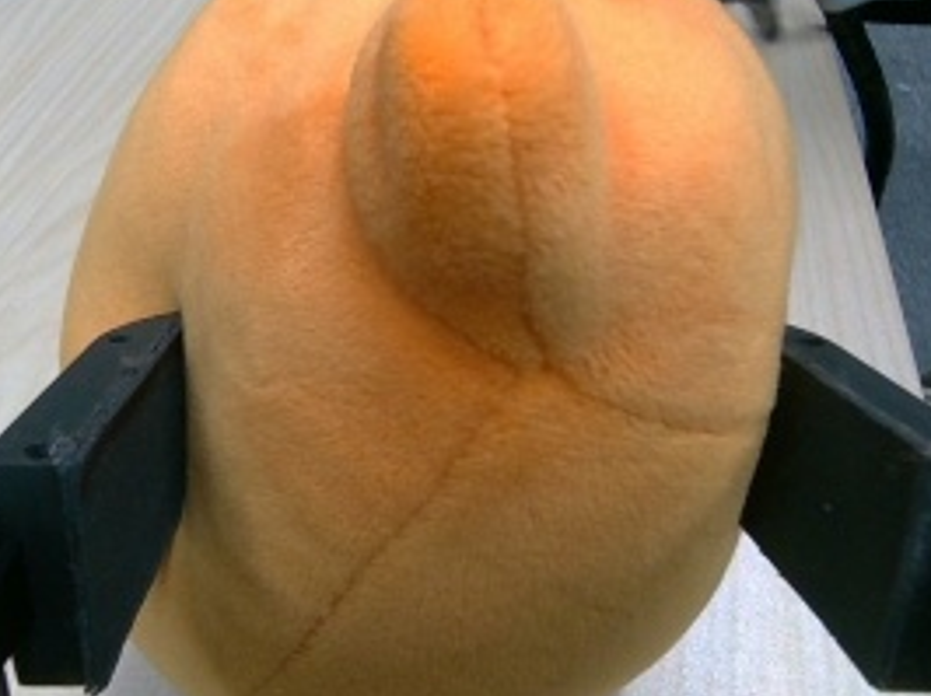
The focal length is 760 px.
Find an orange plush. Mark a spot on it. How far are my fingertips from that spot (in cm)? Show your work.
Where the fingertips would meet: at (454, 355), depth ~ 11.2 cm
Orange plush: at (442, 197), depth ~ 6.4 cm
Ahead = object depth - fingertip depth = 6.4 - 11.2 = -4.8 cm
Right of the fingertips ~ -0.6 cm
Down from the fingertips ~ -1.6 cm
Straight-line distance = sqrt(ahead**2 + right**2 + down**2) = sqrt((-4.8)**2 + (-0.6)**2 + (-1.6)**2) = 5.1 cm
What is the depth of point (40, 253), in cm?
24.2
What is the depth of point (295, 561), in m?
0.074
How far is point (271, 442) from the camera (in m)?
0.073
